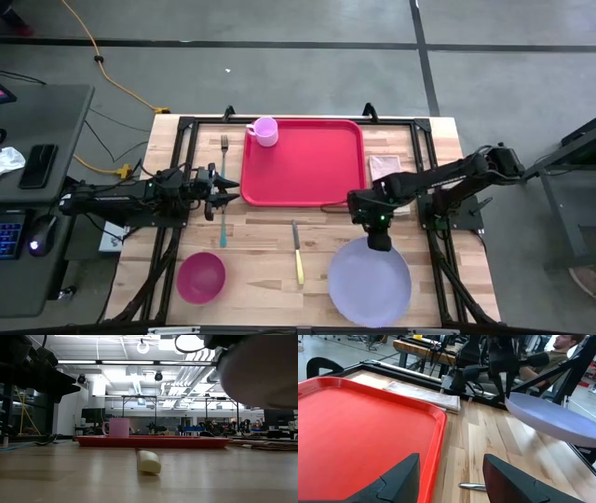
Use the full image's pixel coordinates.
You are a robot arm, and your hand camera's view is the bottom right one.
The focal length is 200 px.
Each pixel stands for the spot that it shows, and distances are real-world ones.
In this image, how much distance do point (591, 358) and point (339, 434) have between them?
758 mm

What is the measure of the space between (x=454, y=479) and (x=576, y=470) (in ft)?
1.10

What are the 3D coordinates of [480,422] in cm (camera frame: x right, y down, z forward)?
(9.8, 1.2, 58.3)

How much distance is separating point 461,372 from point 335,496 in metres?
0.59

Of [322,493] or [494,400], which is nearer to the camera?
[322,493]

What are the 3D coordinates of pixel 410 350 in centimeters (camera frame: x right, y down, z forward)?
(-31.2, -58.4, 170.5)

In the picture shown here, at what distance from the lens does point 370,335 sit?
15.153 feet

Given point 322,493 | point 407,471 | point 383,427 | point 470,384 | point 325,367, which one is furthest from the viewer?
point 470,384

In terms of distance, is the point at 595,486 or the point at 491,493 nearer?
the point at 491,493

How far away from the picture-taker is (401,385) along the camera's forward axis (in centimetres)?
67.4

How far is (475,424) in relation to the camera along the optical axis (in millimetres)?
564

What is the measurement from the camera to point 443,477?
33.2 centimetres

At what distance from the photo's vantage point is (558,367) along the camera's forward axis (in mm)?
682

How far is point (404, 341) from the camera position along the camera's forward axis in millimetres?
1760

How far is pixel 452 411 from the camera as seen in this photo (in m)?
0.59

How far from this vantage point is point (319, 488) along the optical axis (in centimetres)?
24.4

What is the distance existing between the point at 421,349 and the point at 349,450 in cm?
152.2
